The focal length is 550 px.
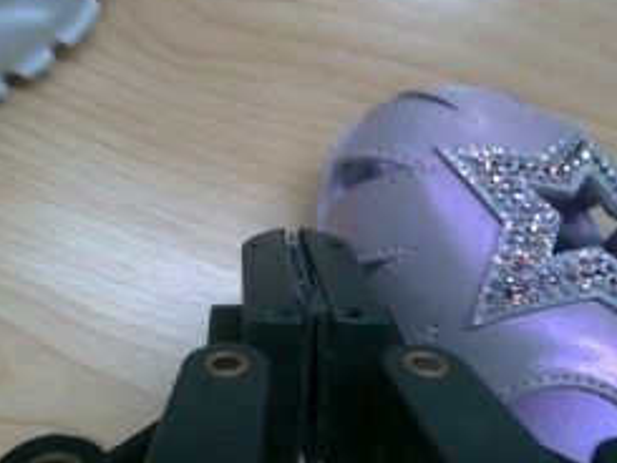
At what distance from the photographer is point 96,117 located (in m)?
0.135

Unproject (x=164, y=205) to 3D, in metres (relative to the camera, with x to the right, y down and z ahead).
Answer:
(-0.035, -0.006, 0.130)

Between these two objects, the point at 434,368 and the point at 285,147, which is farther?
the point at 285,147

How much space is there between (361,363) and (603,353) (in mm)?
41

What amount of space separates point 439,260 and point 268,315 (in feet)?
0.090

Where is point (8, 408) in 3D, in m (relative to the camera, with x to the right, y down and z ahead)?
(-0.061, 0.036, 0.105)

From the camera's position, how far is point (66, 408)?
108mm

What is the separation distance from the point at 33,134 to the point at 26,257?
33mm

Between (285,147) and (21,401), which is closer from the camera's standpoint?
(21,401)

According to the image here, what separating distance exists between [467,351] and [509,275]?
0.84 inches

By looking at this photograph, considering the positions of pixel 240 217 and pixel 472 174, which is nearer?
pixel 472 174

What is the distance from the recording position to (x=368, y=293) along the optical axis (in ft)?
0.263

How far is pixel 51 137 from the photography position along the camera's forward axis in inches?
5.14

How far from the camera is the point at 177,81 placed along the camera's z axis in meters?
0.145

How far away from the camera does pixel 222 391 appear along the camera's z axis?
0.209ft

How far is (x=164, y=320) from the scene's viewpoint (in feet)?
0.393

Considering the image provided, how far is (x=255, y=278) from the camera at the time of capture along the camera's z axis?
0.283ft
